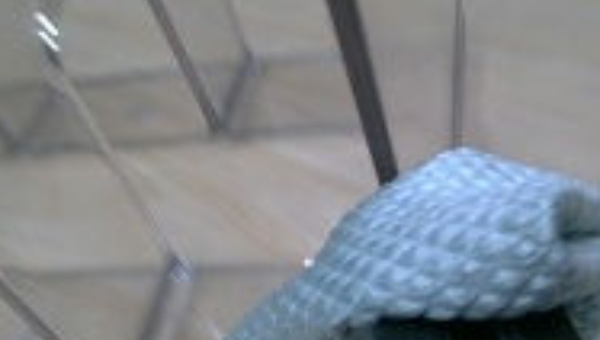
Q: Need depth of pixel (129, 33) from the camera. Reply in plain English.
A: Seen from the camera, pixel (129, 33) lies at a depth of 0.314 metres.
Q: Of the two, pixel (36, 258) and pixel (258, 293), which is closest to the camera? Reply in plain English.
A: Of pixel (258, 293) and pixel (36, 258), the one nearer the lens is pixel (258, 293).
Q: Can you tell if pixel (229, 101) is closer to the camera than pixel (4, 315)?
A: No.
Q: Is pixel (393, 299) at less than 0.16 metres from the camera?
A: Yes.
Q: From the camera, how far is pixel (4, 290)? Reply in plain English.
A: The depth of pixel (4, 290) is 0.221 metres.
